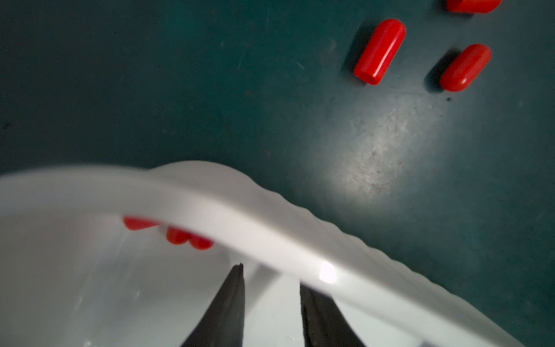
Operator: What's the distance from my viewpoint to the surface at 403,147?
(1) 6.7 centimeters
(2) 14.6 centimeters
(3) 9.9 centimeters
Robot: (3)
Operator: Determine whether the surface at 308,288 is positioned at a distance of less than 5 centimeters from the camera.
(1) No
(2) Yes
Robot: (1)
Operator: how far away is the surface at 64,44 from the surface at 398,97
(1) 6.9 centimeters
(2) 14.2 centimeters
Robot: (2)
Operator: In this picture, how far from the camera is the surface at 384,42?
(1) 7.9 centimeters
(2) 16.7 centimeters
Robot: (1)
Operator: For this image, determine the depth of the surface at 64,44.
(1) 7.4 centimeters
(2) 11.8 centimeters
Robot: (1)
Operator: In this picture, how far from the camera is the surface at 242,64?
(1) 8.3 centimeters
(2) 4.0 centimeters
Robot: (1)
